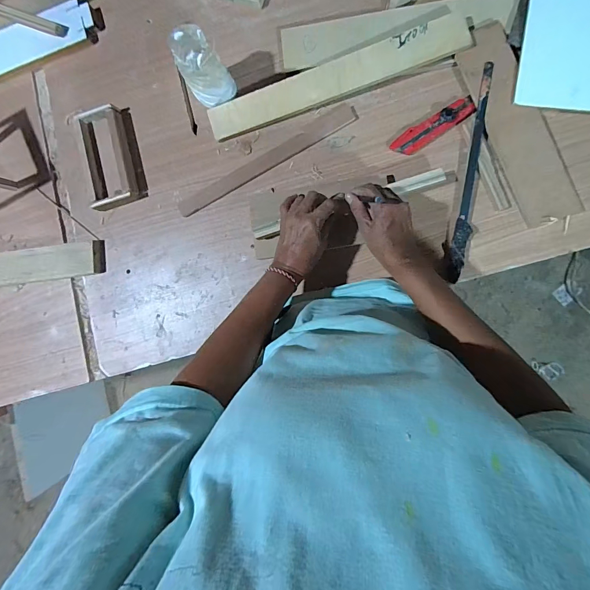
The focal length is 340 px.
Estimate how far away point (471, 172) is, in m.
0.475
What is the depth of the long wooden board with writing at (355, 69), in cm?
51.3
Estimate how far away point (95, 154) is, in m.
0.531
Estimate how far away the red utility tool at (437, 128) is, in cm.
50.6
